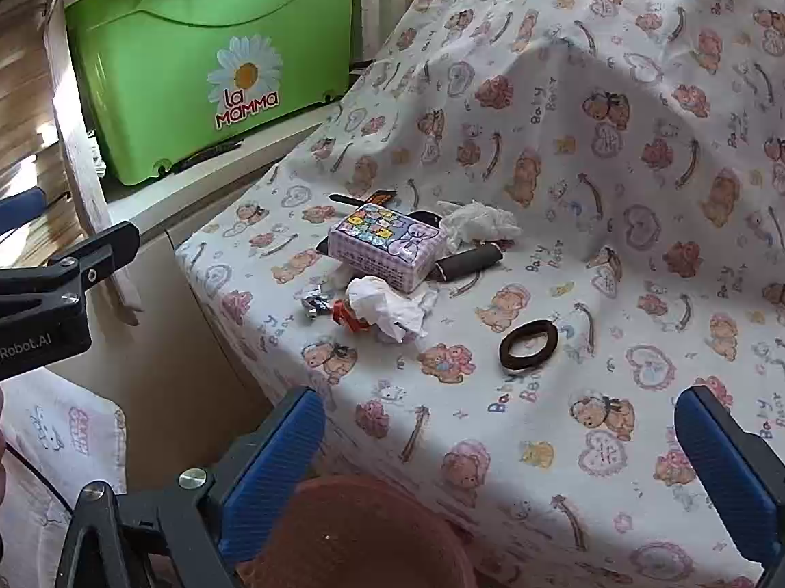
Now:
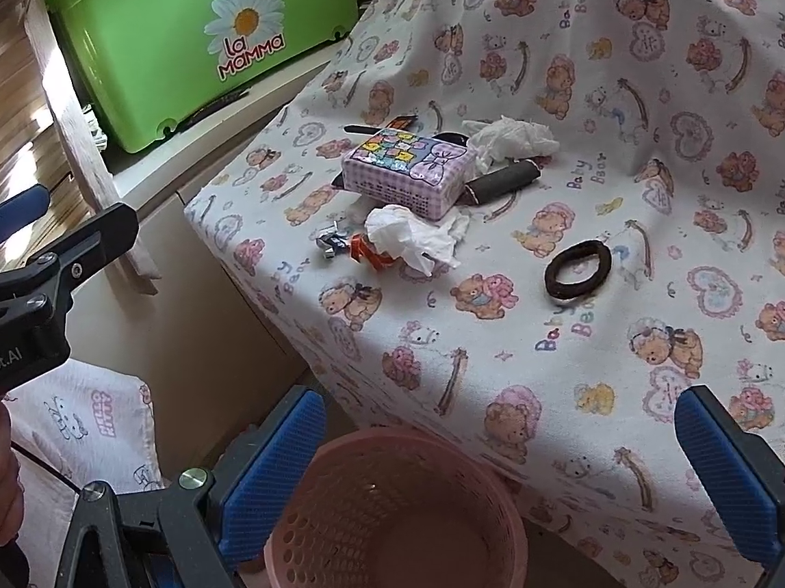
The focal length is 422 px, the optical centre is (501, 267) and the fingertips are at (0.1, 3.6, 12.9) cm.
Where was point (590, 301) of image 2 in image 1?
[537, 372]
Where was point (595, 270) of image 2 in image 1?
[544, 346]
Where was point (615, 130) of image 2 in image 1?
[573, 220]
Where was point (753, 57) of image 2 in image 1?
[701, 157]
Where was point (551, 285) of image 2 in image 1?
[504, 357]
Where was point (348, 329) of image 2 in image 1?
[326, 382]
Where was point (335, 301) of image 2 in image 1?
[315, 356]
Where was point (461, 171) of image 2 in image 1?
[433, 250]
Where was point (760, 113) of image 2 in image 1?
[705, 206]
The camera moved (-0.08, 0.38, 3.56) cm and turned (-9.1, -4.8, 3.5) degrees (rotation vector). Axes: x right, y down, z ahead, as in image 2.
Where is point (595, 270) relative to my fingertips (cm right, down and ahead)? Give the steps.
Match in image 1: (544, 346)
Lens distortion: too large to triangulate
Depth ≈ 22.1 cm
Right of the camera = (x − centre x) × depth / focal length = (595 − 501) × 22.1 / 422 = 4.9 cm
Down from the camera = (y − centre y) × depth / focal length = (270 − 267) × 22.1 / 422 = 0.2 cm
From the fingertips = (right, down, depth) − fingertips = (4.9, 0.2, 22.1) − (0.1, 3.6, 12.9) = (4.8, -3.4, 9.2) cm
If I closed now, would that point be between the fingertips? no
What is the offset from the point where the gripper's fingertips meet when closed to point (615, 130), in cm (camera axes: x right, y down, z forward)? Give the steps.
Match in image 1: (573, 220)
Lens distortion: too large to triangulate
Depth ≈ 28.1 cm
Right of the camera ≈ 8.1 cm
Down from the camera ≈ -9.7 cm
From the fingertips = (right, down, depth) − fingertips = (8.1, -9.7, 28.1) − (0.1, 3.6, 12.9) = (8.0, -13.3, 15.2) cm
If I closed now, would that point be between the fingertips? no
